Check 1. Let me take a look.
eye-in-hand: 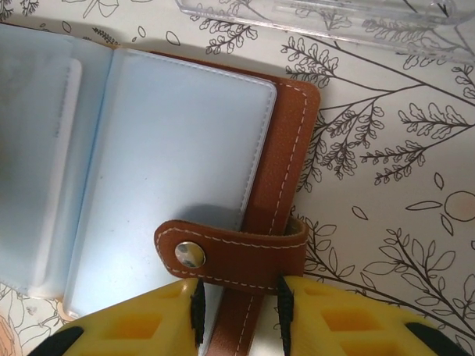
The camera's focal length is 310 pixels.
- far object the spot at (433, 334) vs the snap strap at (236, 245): snap strap at (236, 245)
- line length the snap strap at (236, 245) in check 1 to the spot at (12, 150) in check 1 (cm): 9.4
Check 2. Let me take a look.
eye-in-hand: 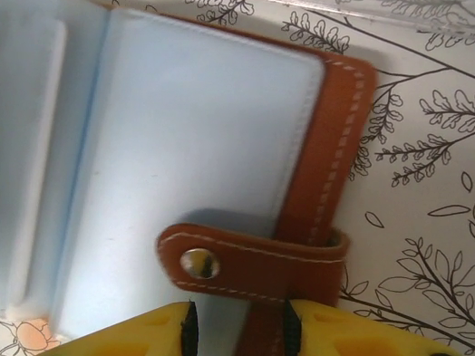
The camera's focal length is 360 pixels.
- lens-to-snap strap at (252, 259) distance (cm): 8.5
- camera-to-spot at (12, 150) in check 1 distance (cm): 11.5
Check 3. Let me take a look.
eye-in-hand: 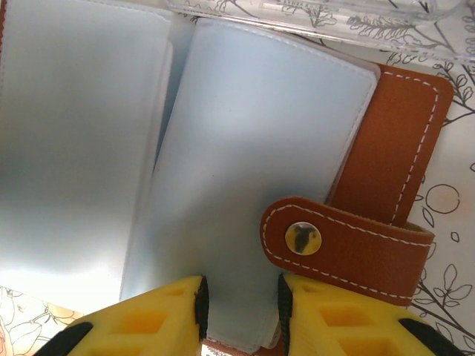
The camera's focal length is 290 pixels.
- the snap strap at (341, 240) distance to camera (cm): 7.5
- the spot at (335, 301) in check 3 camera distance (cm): 7.2
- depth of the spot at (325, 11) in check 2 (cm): 9.4
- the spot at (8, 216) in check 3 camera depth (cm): 9.9
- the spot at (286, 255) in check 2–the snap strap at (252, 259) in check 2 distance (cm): 0.8
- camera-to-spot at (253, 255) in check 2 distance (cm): 8.4
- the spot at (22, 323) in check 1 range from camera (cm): 13.4
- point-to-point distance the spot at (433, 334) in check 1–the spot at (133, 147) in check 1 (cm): 9.3
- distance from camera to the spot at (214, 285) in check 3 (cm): 9.3
